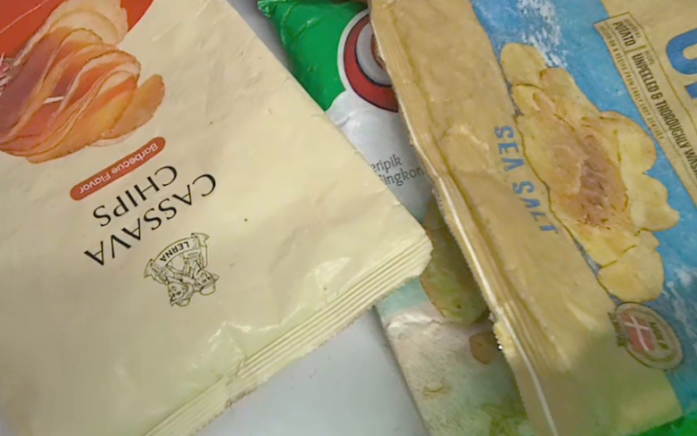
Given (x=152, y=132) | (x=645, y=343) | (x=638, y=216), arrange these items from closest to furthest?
1. (x=152, y=132)
2. (x=645, y=343)
3. (x=638, y=216)

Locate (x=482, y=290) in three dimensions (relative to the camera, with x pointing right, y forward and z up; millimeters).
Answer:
(50, 272, -27)

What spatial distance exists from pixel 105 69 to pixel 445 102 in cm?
16.1

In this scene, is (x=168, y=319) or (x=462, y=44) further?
(x=462, y=44)

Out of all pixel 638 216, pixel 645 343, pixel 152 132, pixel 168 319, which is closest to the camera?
pixel 168 319

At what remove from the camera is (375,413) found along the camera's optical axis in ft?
0.901

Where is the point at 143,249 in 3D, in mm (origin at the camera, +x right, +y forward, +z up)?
(-85, 239, -13)

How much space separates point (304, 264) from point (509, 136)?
0.386 feet

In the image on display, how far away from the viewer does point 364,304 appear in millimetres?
263

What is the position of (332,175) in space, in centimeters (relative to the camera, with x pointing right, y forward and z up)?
(-0.9, 27.1, 1.8)

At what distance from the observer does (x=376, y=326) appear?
0.951 feet

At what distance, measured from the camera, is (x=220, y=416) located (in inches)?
10.06

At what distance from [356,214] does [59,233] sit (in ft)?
0.419

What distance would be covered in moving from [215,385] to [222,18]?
16.6 cm

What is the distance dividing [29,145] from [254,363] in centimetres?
13.6

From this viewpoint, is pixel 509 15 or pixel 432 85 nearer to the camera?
pixel 432 85

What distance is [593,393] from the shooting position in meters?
0.269

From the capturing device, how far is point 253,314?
24.5 centimetres

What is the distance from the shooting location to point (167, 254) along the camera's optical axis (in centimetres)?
24.1

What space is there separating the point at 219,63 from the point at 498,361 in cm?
17.4

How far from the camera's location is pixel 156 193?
251mm

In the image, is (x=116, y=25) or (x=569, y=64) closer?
(x=116, y=25)

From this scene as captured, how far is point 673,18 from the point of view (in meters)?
0.378
